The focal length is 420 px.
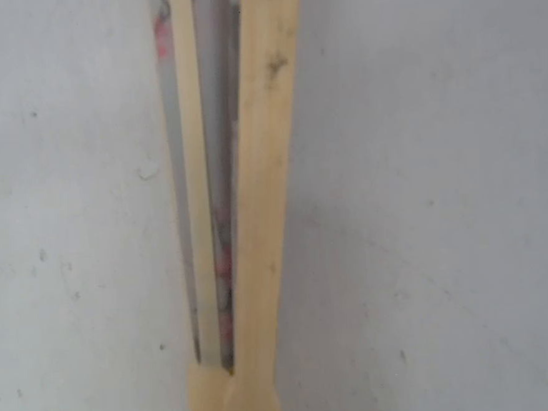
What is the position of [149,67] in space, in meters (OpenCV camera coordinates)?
(-0.030, -0.030, 0.098)

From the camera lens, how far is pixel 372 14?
0.103 meters

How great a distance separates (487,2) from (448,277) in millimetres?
56

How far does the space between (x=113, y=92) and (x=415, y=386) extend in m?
0.092

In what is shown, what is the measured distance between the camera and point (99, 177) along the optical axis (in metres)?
0.096

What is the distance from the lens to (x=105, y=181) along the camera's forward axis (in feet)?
0.314

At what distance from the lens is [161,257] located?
9.5 cm

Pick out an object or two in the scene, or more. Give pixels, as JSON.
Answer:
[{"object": "pale bamboo fan", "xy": [260, 193]}]

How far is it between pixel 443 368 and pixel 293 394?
0.105ft

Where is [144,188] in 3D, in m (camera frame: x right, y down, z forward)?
(-0.031, -0.004, 0.096)

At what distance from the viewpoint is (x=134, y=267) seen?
9.4 cm

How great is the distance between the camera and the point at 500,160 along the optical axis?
10.2cm

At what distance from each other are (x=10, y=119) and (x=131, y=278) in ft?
0.157

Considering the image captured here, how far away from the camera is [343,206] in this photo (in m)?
0.098

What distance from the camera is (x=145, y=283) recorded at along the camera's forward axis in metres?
0.094
